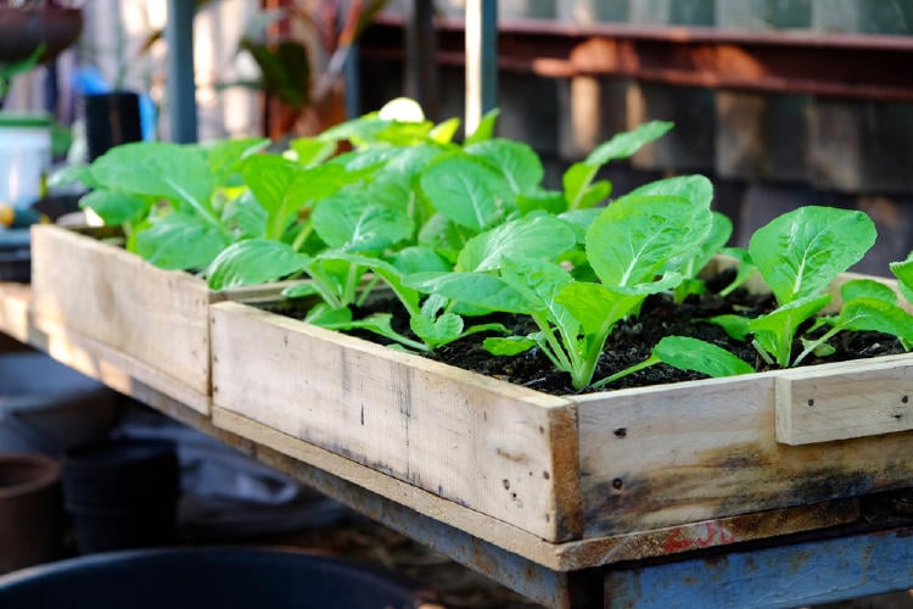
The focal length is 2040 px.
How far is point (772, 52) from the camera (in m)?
2.936
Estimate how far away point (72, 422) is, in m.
3.372
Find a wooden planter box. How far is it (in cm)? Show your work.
Location: (127, 311)
Opposite edges: (32, 245), (209, 364)
Span in pixels = sqrt((209 - 32)^2 + (364 - 245)^2) = 213 px
Actual span ≈ 22.6 cm
Depth = focal length * actual span / span in pixels = 2040 * 22.6 / 213 = 216.5 cm
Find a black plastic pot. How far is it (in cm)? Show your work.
Location: (122, 495)
Opposite edges: (67, 509), (179, 479)
Span in pixels = sqrt((179 - 67)^2 + (509 - 479)^2) = 116 px
Actual span ≈ 18.0 cm
Depth = focal length * actual span / span in pixels = 2040 * 18.0 / 116 = 316.6 cm
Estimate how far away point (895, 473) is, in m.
1.605
